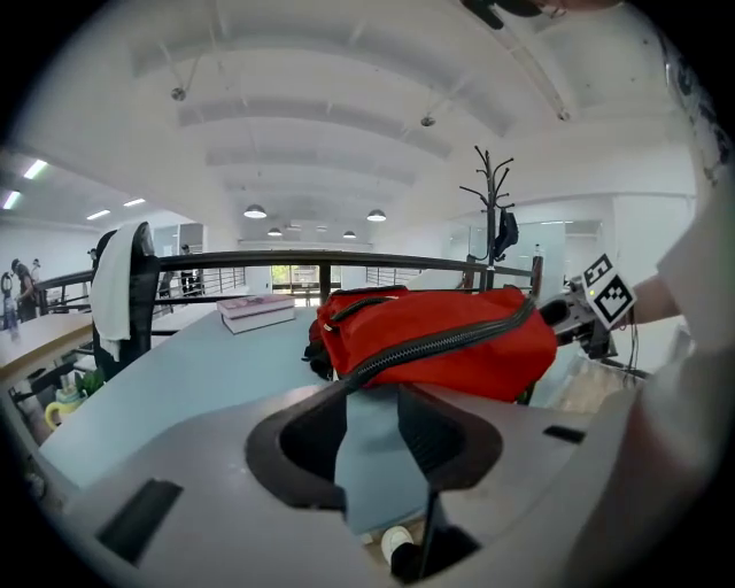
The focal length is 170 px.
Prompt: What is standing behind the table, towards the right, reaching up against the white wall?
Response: A black coat stand

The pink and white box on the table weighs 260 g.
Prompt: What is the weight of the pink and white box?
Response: 260 g

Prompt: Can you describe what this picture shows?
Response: A wide-angle view from a gripper shows a red bag with a black zipper on a light blue table, inside a bright white room with an arched ceiling.

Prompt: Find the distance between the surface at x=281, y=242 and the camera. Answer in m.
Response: 7.28

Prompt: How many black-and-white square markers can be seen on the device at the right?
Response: There are two markers.

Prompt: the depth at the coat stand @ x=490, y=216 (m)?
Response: 0.90

